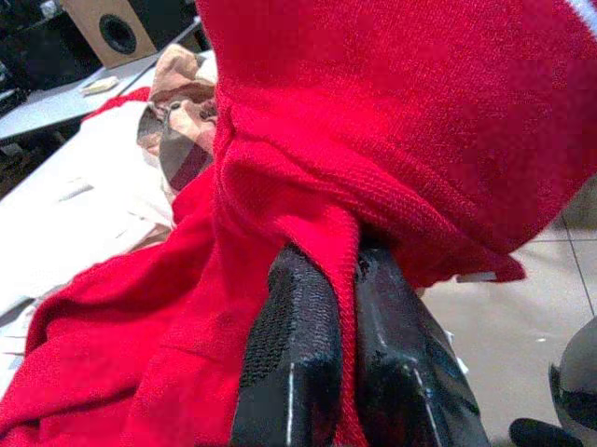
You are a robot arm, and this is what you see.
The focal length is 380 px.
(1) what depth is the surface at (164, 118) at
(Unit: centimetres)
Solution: 38.1 centimetres.
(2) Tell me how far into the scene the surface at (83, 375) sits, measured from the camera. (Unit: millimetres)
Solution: 240 millimetres.
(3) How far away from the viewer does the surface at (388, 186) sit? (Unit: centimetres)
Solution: 7.4 centimetres.
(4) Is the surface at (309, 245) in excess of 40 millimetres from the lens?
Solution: Yes.
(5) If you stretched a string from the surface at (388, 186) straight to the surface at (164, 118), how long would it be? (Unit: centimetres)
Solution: 35.8 centimetres.
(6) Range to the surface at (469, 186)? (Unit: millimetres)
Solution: 79 millimetres.
